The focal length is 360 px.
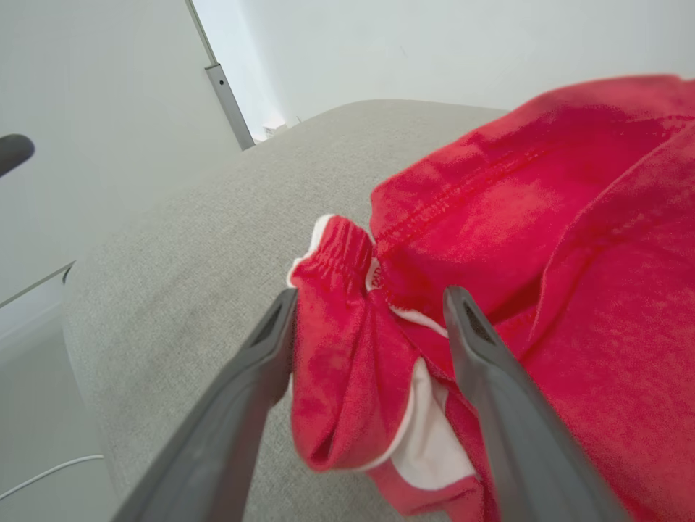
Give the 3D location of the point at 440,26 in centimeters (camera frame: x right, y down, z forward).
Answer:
(15.3, -38.3, 58.9)

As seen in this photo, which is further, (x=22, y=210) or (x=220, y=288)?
(x=22, y=210)

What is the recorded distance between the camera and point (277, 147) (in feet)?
1.541

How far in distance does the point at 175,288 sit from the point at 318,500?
209mm

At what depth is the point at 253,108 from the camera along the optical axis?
116.2 centimetres

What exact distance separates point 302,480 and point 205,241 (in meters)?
0.241

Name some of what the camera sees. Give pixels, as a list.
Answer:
- garment [609, 253]

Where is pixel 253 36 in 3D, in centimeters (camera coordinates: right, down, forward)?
(-25.2, -60.6, 102.8)

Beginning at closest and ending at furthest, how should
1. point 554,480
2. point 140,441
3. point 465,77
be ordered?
point 554,480 → point 140,441 → point 465,77

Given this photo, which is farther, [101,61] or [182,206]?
[101,61]

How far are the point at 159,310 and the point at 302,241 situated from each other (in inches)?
4.68

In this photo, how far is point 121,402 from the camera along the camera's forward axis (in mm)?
226

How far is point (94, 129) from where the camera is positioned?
37.76 inches

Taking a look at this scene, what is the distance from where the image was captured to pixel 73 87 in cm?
91.3

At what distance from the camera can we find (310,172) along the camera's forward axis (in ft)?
1.198

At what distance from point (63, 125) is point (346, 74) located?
70.0 cm

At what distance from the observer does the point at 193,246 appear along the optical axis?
0.333 meters

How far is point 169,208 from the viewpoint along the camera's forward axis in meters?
0.422
